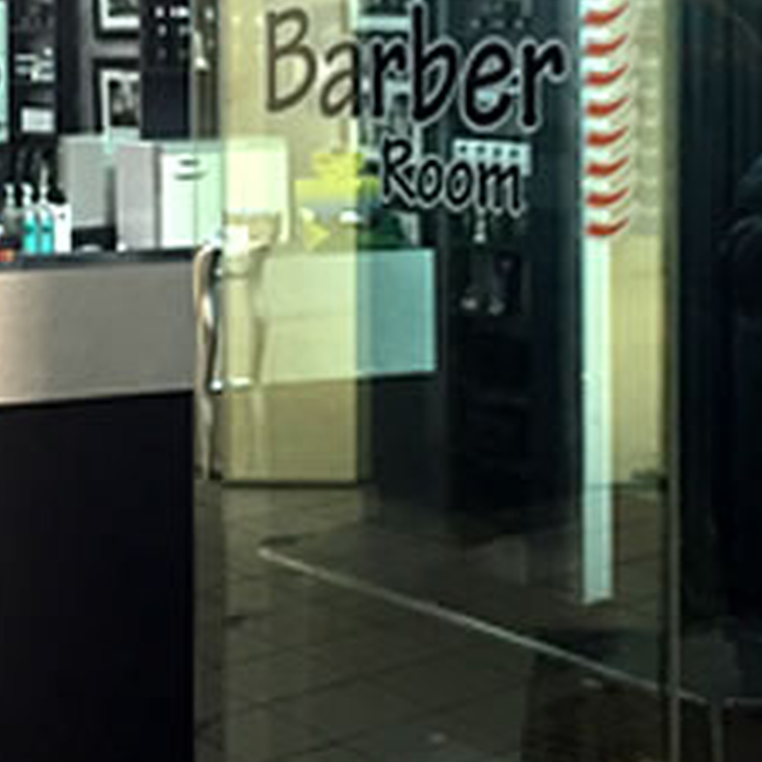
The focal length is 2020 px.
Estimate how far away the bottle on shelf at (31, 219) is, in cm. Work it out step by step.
Opposite edges: (30, 183), (30, 257)
Actual size ≈ 19.1 cm
Size in pixels = 257 − 183 = 74 px
Distance from the camera = focal length × actual size ÷ size in pixels = 2020 × 19.1 ÷ 74 = 521.4 cm
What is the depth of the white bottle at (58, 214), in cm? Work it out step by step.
Opposite edges: (57, 185), (63, 255)
Actual size ≈ 19.6 cm
Size in pixels = √((63 − 57)² + (255 − 185)²) = 70 px
Distance from the camera = focal length × actual size ÷ size in pixels = 2020 × 19.6 ÷ 70 = 565.6 cm
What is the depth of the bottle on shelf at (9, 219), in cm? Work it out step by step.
Opposite edges: (12, 182), (11, 255)
Actual size ≈ 19.7 cm
Size in pixels = √((12 − 11)² + (255 − 182)²) = 73 px
Distance from the camera = focal length × actual size ÷ size in pixels = 2020 × 19.7 ÷ 73 = 545.1 cm
